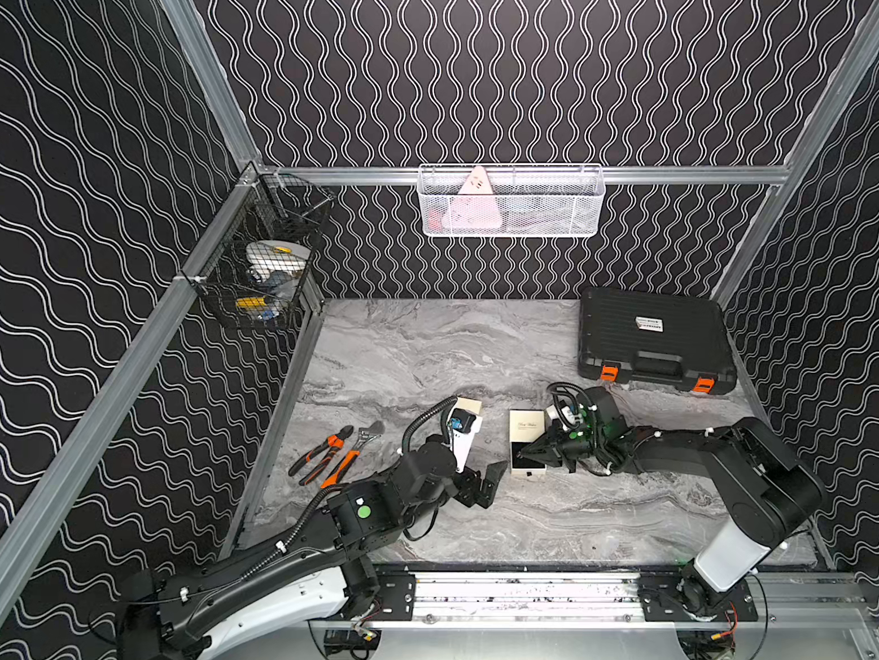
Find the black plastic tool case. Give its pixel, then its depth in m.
(624, 337), 1.065 m
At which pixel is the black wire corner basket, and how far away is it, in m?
(253, 270), 0.846 m
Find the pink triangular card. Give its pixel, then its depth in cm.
(477, 207), 87.8 cm
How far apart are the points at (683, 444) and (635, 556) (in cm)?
35.8
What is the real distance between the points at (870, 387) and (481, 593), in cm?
78.4
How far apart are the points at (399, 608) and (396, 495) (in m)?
0.334
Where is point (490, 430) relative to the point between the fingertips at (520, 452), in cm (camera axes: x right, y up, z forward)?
-6.5, 2.7, 9.4
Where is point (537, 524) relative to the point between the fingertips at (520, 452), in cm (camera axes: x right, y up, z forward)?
3.2, -13.5, -3.3
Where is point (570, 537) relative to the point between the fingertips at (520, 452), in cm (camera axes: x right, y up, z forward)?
9.5, -15.3, -5.0
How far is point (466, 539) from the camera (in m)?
0.826
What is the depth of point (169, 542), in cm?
71.1
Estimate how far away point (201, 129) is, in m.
0.795
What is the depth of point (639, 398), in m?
1.036
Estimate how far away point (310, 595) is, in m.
0.595
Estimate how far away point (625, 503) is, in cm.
87.4
